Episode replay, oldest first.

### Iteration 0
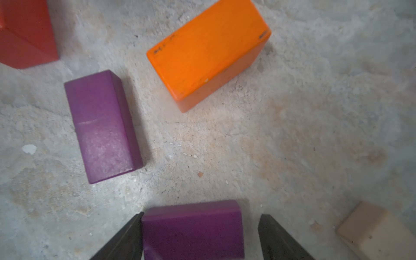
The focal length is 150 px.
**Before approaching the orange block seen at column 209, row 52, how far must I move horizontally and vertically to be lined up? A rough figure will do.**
0.00 m right and 0.09 m up to line up with the orange block seen at column 209, row 52.


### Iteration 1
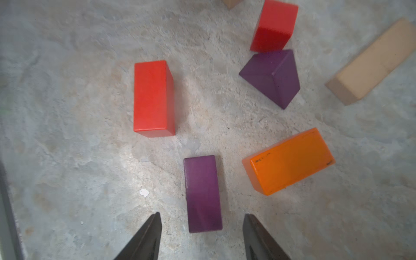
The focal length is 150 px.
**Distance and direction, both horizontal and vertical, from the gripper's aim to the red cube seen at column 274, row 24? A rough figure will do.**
Roughly 0.06 m right and 0.11 m up.


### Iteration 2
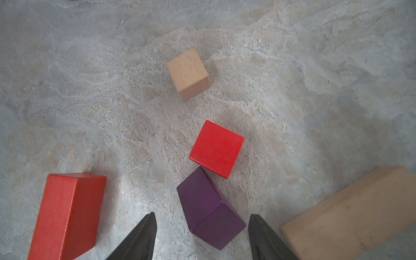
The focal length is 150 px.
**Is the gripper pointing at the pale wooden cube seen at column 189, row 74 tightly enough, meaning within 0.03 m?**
No

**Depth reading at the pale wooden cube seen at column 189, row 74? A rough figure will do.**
Its depth is about 0.13 m.


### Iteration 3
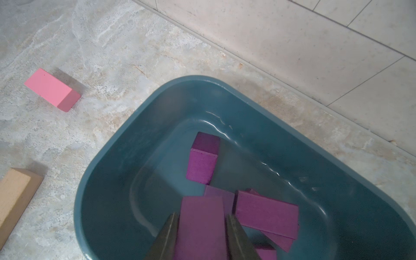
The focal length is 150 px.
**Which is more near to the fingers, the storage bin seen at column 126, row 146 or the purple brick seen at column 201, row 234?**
The nearer one: the purple brick.

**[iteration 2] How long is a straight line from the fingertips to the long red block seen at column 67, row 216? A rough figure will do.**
It's 0.10 m.

